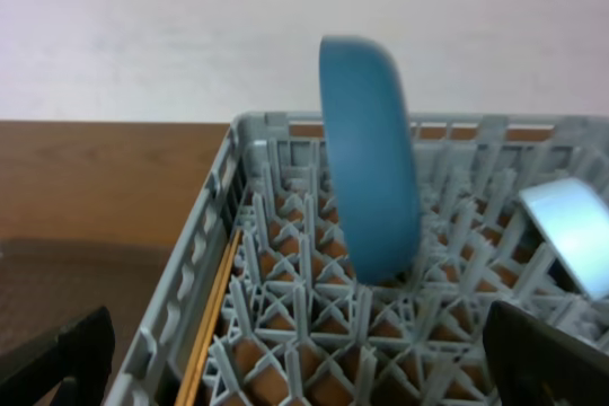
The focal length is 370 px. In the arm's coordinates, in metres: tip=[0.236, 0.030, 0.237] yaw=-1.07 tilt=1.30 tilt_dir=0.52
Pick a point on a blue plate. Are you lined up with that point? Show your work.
Blue plate: at (363, 102)
Going straight down, the gripper lands: below the image
Gap right in the image ≈ 0.036 m
Gap up in the image ≈ 0.157 m
Image right, in the arm's axes = (cos(yaw), sin(yaw)) = (cos(-1.07), sin(-1.07)) = (0.480, -0.877)
Image up, in the arm's axes = (-sin(yaw), cos(yaw)) = (0.877, 0.480)
Move = gap right × image right + gap up × image up = 0.036 × (0.480, -0.877) + 0.157 × (0.877, 0.480) = (0.155, 0.044) m
Goal = tip + move = (0.236, 0.030) + (0.155, 0.044) = (0.391, 0.074) m
Distance to move = √(0.155² + 0.044²) = 0.161 m
Lined up (within 0.02 m)? 0.161 ≥ 0.02, so no
